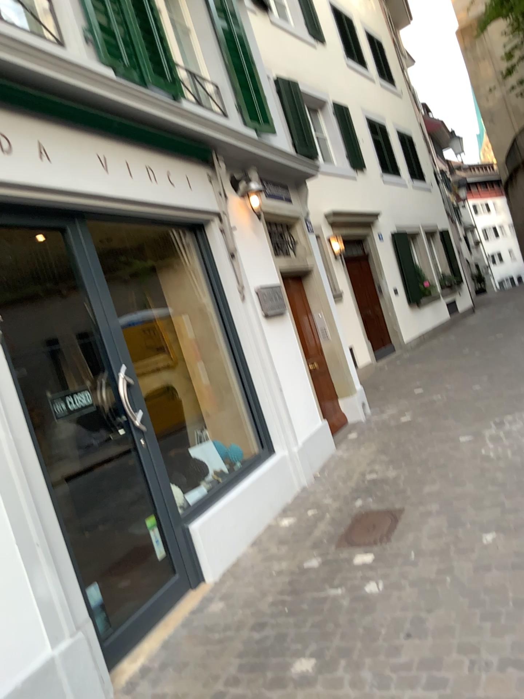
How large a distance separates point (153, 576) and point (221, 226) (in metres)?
2.74

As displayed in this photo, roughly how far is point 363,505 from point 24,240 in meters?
3.14

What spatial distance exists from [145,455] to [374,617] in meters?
1.60

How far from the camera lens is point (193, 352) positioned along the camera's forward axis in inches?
195

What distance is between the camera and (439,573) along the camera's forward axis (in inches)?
112

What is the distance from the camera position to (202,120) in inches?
178

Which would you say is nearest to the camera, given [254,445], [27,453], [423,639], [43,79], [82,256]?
[423,639]

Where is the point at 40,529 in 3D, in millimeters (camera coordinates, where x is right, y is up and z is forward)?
(-970, -796, 2539)

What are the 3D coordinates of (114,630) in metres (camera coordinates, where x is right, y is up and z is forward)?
(-0.75, -1.43, 2.93)

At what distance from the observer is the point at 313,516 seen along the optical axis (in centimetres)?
414

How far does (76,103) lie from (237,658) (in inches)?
120

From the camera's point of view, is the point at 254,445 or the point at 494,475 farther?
the point at 254,445

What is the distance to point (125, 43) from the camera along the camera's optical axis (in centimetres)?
424

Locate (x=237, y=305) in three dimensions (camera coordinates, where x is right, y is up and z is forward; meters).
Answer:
(-0.21, 0.35, 4.86)

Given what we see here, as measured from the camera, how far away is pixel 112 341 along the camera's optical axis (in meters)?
3.48

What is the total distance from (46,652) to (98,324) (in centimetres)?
176

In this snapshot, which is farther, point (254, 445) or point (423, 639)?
point (254, 445)

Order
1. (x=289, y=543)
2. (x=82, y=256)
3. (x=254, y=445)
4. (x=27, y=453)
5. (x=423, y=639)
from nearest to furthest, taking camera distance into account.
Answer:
(x=423, y=639), (x=27, y=453), (x=82, y=256), (x=289, y=543), (x=254, y=445)

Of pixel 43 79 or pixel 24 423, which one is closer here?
pixel 24 423

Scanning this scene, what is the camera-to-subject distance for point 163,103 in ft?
13.4

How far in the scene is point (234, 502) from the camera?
404 centimetres

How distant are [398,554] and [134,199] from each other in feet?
8.87

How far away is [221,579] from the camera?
139 inches
